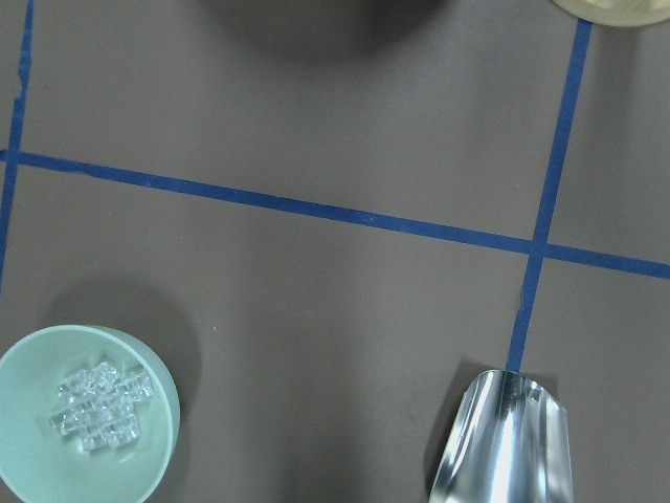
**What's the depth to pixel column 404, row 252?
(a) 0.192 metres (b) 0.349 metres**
b

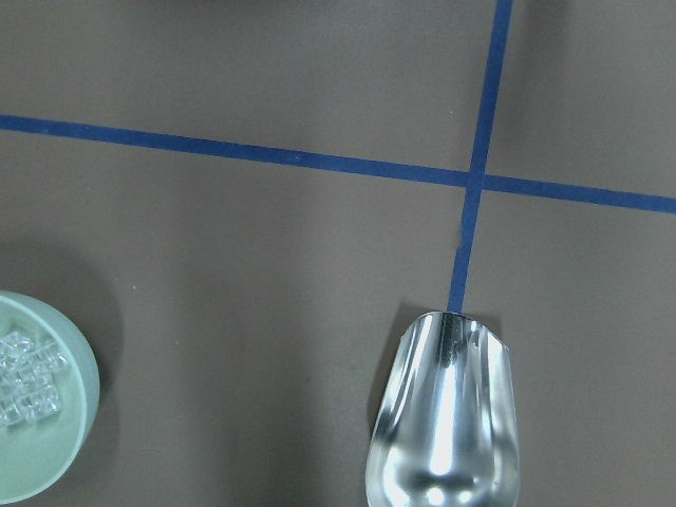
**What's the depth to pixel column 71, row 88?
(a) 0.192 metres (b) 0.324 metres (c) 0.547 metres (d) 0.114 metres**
b

